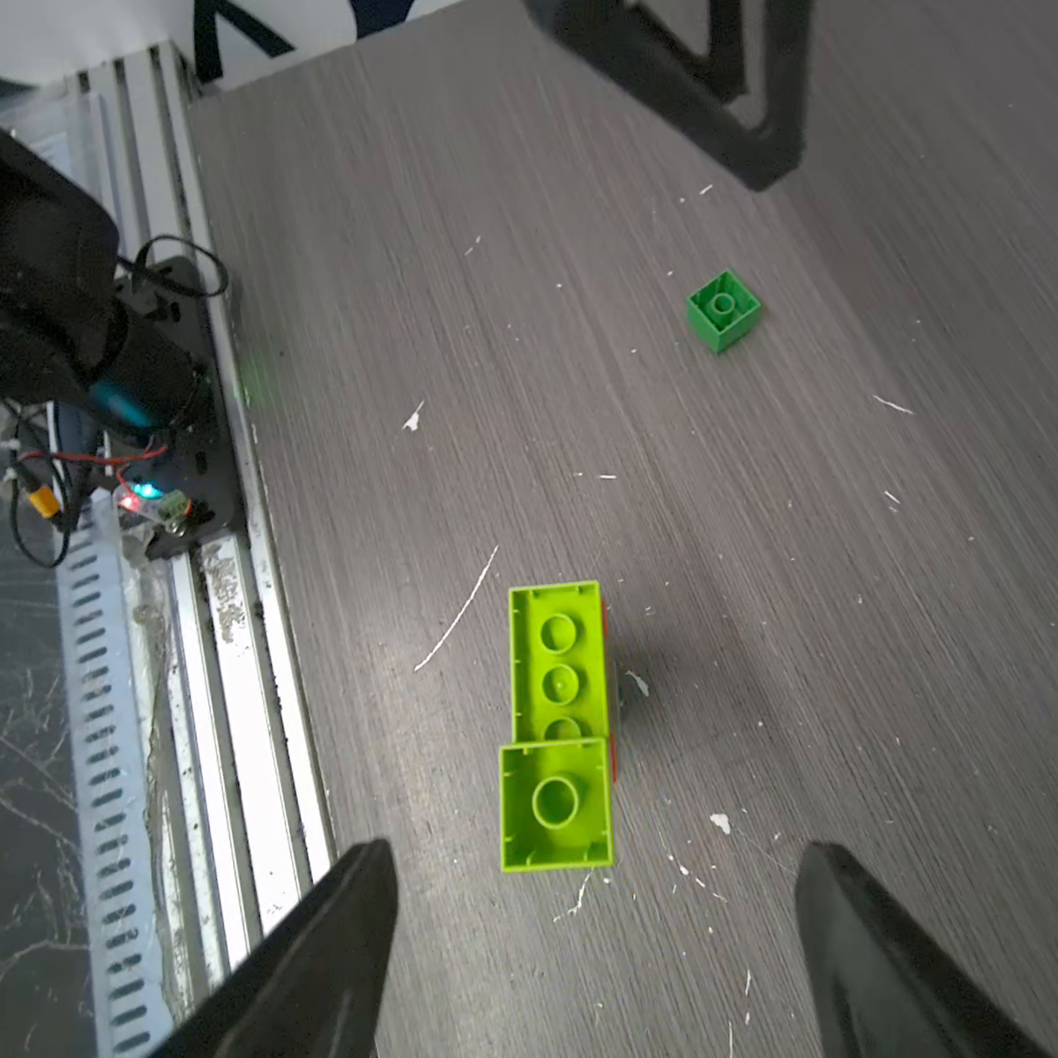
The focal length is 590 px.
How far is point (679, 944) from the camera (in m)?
0.283
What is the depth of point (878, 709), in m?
0.304
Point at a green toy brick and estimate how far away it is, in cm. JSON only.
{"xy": [559, 817], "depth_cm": 16.9}
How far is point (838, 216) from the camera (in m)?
0.392
